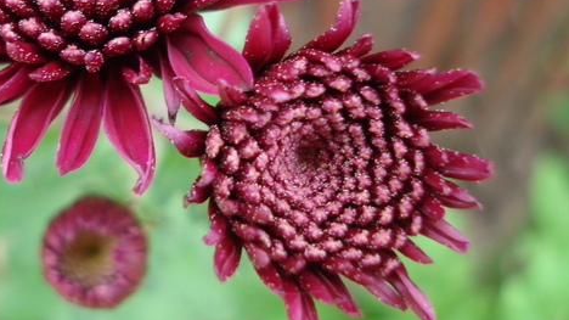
In this photo, of the surface at 123,254 and the curled petal located at 129,128, the one closer to the camera is the curled petal located at 129,128.
Looking through the camera, the surface at 299,264 is about 9.6 centimetres away.
From the viewpoint of this photo, the surface at 334,136 is 10.2 centimetres away.
From the viewpoint of this photo, the surface at 415,108 is 9.8 centimetres away.
The vector from the surface at 415,108 to the curled petal located at 129,128 has a length of 2.8 centimetres.
